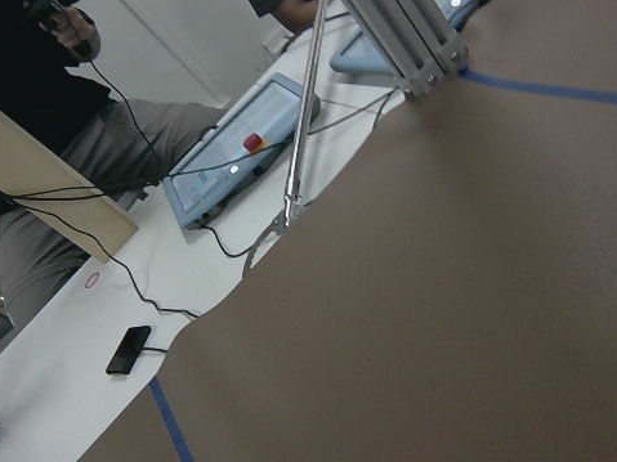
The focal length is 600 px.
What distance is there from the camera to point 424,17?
0.54m

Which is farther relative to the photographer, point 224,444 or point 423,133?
point 423,133

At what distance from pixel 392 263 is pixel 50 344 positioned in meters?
0.77

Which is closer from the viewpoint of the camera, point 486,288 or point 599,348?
point 599,348

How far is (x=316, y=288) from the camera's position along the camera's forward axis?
49.0cm

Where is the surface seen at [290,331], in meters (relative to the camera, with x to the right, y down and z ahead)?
(-0.014, 0.080, 0.476)

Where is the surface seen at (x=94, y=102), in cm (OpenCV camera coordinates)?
(-49.5, -29.9, 138.6)

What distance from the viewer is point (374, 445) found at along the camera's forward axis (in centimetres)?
35.8

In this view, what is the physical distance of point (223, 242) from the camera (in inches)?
33.51

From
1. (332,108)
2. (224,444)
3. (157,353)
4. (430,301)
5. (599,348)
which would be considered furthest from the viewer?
(332,108)

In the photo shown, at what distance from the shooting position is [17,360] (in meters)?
1.06

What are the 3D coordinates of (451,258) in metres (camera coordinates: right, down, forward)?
(0.099, 0.019, 0.414)

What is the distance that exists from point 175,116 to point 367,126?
69.0 cm

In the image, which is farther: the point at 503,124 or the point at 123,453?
the point at 123,453

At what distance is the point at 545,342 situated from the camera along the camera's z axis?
0.33 m

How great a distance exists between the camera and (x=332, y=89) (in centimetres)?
95.5

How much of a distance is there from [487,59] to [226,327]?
13.28 inches

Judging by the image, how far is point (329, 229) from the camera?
0.53 metres

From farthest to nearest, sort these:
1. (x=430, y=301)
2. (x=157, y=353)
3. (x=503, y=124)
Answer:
(x=157, y=353) → (x=503, y=124) → (x=430, y=301)

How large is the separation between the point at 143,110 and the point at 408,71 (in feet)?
3.25

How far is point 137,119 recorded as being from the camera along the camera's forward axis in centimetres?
138.3

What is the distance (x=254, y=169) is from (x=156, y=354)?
1.005 ft

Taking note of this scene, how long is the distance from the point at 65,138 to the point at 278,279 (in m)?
1.00
